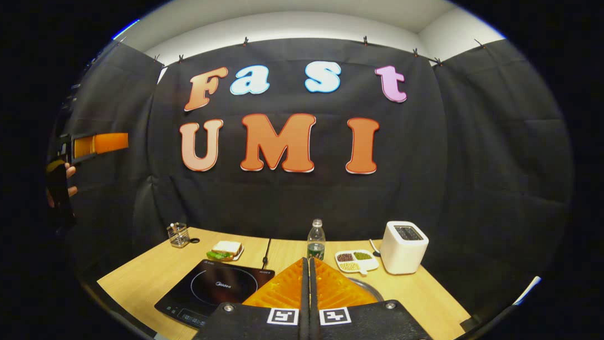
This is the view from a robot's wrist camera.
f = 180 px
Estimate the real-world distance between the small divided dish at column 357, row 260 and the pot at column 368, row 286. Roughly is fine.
18 cm
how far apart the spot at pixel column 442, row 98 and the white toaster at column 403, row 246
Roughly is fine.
103 cm
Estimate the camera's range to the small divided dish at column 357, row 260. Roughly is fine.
57 cm
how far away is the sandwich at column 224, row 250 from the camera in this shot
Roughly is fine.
56 cm
